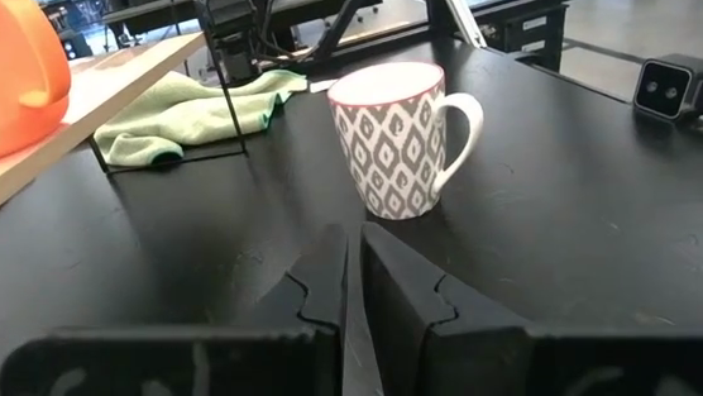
### Does the handle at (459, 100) lie within pixel columns width / 2 to width?
yes

### A person stands in front of the camera, facing it. Which of their hands, left or right, is farther from the handle?
right

